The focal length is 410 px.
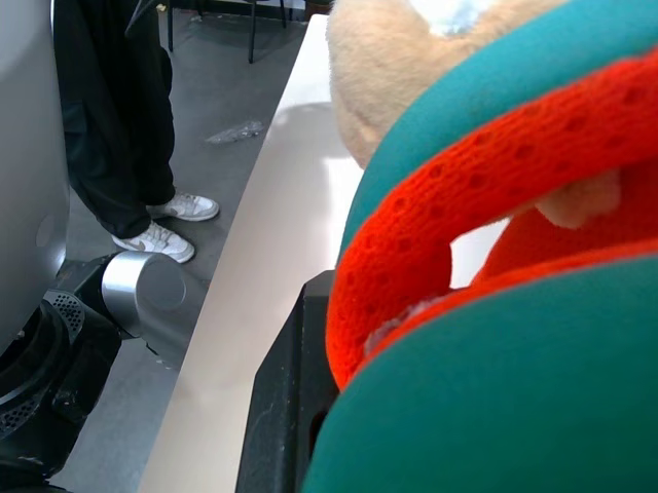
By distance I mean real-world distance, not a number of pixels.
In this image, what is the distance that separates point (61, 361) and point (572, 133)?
11.67 inches

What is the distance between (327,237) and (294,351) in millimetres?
253

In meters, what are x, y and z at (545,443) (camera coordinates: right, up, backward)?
(0.024, -0.022, -0.044)

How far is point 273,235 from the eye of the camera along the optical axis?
1.044 ft

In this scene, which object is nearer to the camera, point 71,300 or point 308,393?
point 308,393

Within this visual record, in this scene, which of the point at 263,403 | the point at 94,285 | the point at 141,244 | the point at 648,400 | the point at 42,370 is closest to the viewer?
the point at 648,400

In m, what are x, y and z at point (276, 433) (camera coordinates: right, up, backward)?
(-0.007, -0.028, -0.061)

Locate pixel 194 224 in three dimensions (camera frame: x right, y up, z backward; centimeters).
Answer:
(-36.8, 6.3, -116.2)

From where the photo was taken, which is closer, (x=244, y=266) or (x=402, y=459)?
(x=402, y=459)

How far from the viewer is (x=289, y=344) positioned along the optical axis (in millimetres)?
67

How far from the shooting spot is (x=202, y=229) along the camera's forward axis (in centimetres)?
114.8

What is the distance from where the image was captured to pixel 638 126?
0.05 metres

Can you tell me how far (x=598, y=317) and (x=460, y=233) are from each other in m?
0.02

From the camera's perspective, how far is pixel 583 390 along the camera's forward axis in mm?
43

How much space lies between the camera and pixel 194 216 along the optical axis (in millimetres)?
1158

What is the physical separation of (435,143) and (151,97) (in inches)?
37.76

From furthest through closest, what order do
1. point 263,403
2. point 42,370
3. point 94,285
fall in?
point 94,285 → point 42,370 → point 263,403

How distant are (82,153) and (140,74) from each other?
0.654 feet

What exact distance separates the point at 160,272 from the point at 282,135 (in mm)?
176

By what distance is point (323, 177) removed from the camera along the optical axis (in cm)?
36.3

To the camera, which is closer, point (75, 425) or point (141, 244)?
point (75, 425)

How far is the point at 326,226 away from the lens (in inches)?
12.76

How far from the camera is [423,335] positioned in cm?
5.2
